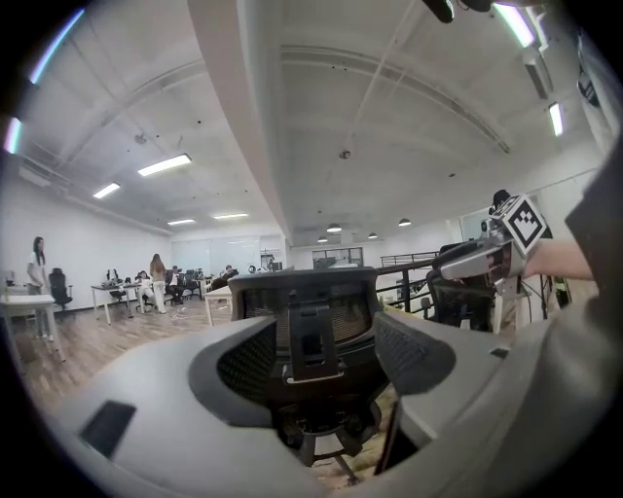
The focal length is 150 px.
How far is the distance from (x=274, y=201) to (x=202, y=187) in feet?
10.45

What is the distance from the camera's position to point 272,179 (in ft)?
5.57

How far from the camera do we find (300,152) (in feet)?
9.49

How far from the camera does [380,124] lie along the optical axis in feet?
7.20

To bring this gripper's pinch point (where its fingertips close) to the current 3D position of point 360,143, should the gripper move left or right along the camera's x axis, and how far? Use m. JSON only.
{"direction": "right", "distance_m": 0.925}

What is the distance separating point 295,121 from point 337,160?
1416 mm

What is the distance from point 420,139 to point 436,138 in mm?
423

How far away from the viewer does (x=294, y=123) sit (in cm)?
213.0

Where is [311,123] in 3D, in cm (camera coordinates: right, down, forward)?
(-9.0, -221.0, 216.3)

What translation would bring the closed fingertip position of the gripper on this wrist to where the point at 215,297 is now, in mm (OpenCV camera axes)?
(-1500, 694, 1739)

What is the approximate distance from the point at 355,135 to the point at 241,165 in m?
2.74

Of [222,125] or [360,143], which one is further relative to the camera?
[360,143]

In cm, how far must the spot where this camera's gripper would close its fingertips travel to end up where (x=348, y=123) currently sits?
316.7

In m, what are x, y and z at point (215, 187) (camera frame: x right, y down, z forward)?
(-3.108, -1.825, 3.801)

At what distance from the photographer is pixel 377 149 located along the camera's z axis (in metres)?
2.83

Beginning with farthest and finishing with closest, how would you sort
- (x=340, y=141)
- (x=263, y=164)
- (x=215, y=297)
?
(x=340, y=141) → (x=215, y=297) → (x=263, y=164)

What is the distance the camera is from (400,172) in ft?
11.79

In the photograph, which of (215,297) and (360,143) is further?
(360,143)

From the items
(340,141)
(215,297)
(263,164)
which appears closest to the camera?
(263,164)

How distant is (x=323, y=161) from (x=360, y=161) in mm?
919

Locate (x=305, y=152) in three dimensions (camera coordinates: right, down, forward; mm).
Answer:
(-260, -2083, 2902)

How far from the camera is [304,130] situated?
91.72 inches

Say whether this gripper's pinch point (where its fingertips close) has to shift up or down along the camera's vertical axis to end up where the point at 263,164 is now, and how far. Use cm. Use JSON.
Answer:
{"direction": "up", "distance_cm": 93.2}

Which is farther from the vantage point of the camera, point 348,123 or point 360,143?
point 360,143

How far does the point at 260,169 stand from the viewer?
1.48m

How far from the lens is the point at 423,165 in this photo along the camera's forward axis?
3205 millimetres

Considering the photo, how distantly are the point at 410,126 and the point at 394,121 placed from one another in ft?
1.32
